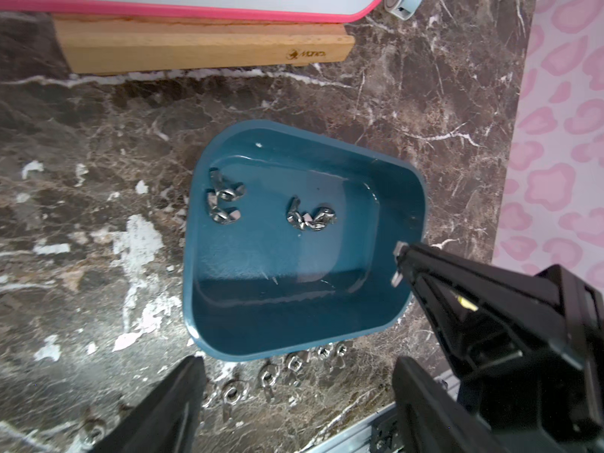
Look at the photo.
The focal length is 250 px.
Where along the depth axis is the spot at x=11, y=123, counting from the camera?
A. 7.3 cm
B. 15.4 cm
B
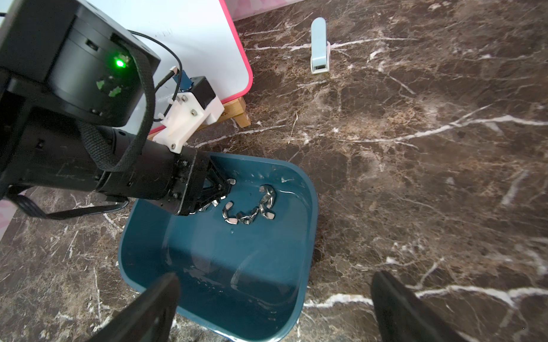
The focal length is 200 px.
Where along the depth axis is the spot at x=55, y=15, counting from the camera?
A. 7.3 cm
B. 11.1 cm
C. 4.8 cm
B
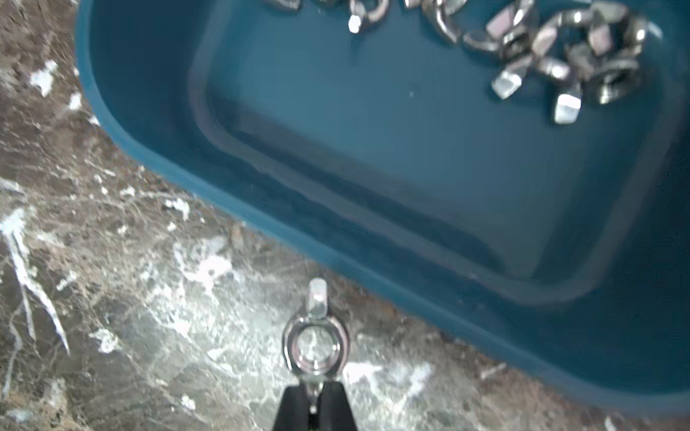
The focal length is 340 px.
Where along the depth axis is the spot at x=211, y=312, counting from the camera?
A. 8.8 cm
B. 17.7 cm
B
